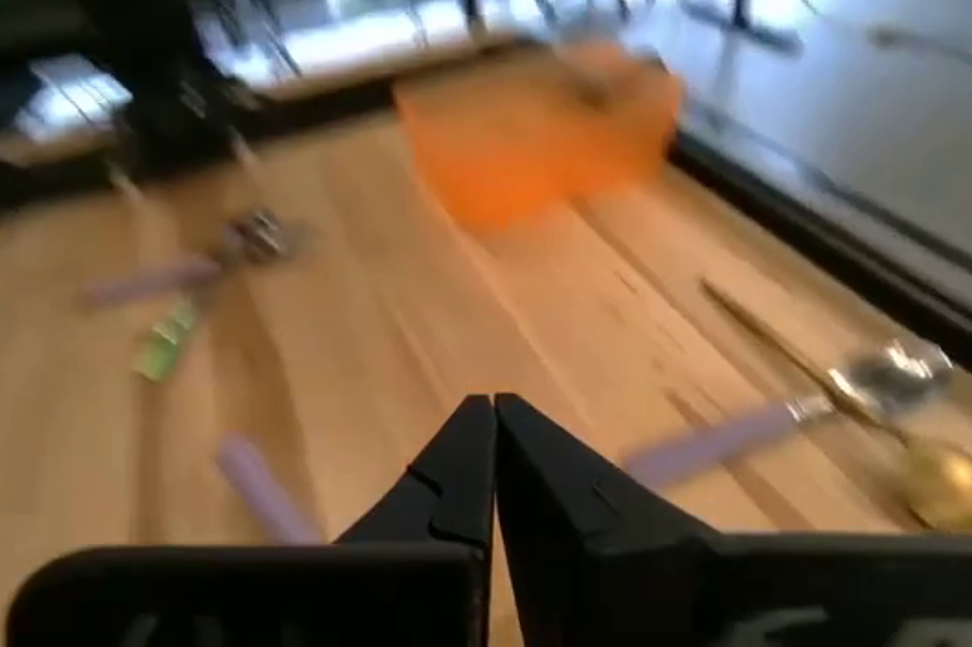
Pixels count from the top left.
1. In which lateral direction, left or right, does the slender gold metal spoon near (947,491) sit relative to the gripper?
Hmm, right.
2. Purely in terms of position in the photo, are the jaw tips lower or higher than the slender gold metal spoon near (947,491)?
The jaw tips are higher in the photo.
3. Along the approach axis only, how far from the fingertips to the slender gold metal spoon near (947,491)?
Still 10.9 cm.
